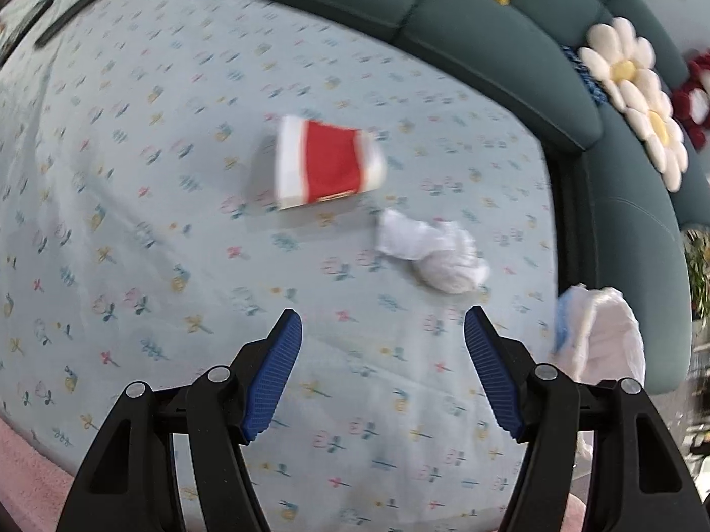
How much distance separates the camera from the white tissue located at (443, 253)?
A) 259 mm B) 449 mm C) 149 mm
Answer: A) 259 mm
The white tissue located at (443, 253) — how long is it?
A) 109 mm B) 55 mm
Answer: A) 109 mm
